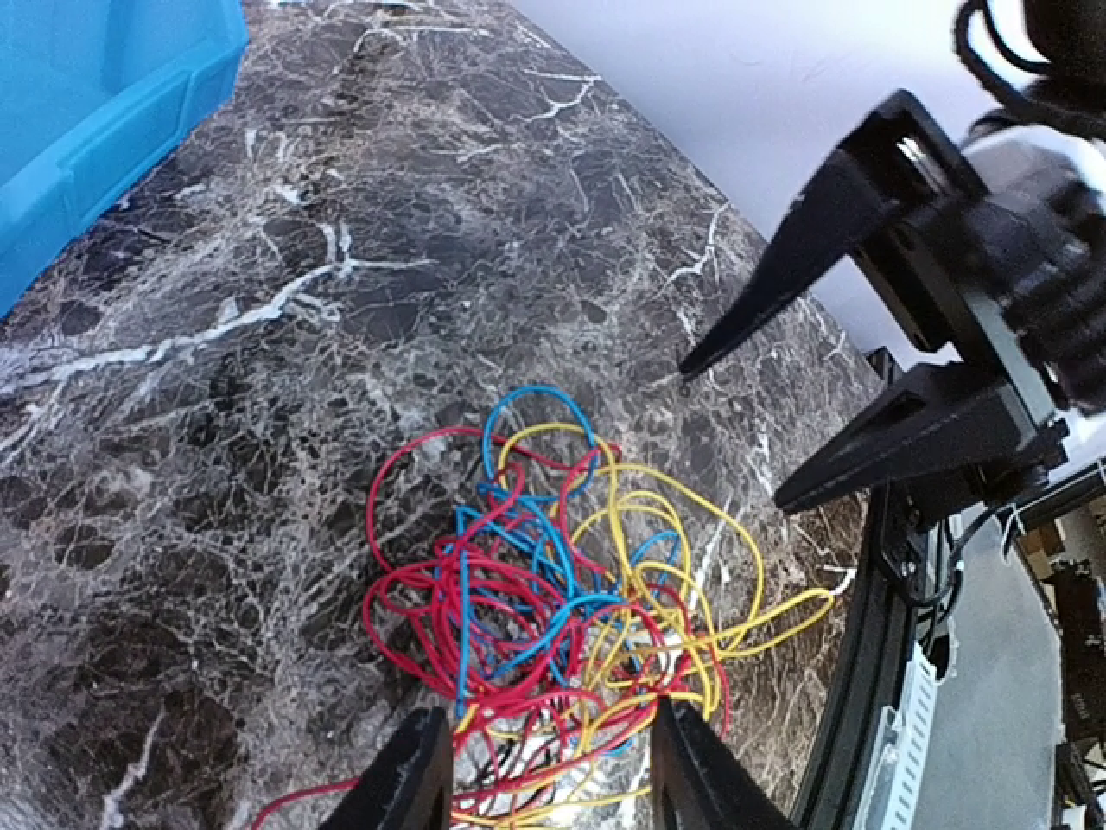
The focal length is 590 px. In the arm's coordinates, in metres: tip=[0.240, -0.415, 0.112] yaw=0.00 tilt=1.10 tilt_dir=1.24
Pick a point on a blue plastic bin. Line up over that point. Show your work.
Blue plastic bin: at (109, 82)
Where the gripper would land: (382, 740)
Offset right in the image ≈ -0.192 m
Offset up in the image ≈ 0.242 m
Image right, in the arm's axes = (cos(yaw), sin(yaw)) = (cos(0.00), sin(0.00)) = (1.000, 0.000)
Image up, in the arm's axes = (-sin(yaw), cos(yaw)) = (0.000, 1.000)
Move = offset right · image right + offset up · image up = -0.192 · (1.000, 0.000) + 0.242 · (0.000, 1.000) = (-0.192, 0.242) m
New position = tip + move = (0.240, -0.415) + (-0.192, 0.242) = (0.048, -0.173) m
Distance to move = √((-0.192)² + 0.242²) = 0.309 m
Already lined up (within 0.02 m)? 0.309 ≥ 0.02, so no
